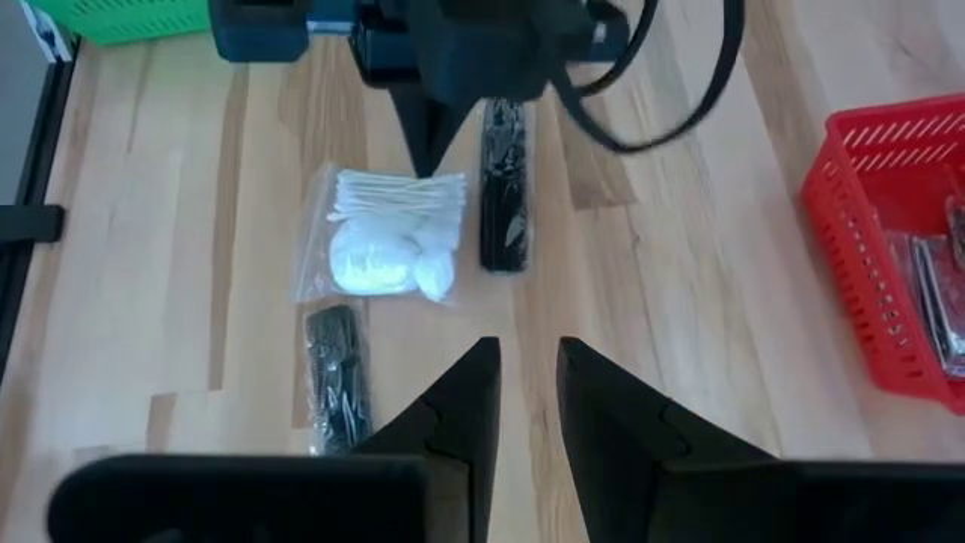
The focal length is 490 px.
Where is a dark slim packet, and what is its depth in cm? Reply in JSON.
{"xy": [505, 180], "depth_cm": 31.5}
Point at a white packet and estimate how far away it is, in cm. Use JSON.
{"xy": [389, 234], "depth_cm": 28.7}
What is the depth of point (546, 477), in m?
0.26
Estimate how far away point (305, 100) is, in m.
0.35
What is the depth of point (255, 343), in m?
0.29
